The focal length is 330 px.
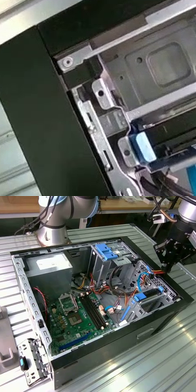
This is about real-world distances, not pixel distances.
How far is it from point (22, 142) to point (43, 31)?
0.196 ft

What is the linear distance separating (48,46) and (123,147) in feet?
0.223

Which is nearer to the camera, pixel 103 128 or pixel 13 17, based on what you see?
pixel 103 128

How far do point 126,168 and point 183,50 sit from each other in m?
0.183

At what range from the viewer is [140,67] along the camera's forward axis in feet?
1.105

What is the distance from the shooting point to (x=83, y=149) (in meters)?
0.170

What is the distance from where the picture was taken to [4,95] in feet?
0.574

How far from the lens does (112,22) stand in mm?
171

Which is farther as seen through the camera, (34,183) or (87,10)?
(34,183)

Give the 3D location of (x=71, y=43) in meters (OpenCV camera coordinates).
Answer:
(-0.014, -0.028, 0.172)

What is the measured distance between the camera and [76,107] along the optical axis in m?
0.177

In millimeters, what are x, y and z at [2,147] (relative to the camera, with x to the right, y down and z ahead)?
(-106, 56, 358)

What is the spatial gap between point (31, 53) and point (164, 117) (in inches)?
3.24

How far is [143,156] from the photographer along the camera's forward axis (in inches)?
6.93

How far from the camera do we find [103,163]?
173mm

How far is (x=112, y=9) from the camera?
17.0cm

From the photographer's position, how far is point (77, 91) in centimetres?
17.9

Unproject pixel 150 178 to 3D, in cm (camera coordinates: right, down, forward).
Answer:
(4.4, 6.8, 27.7)

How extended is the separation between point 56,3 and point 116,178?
0.238 meters

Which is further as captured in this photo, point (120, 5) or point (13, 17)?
point (13, 17)
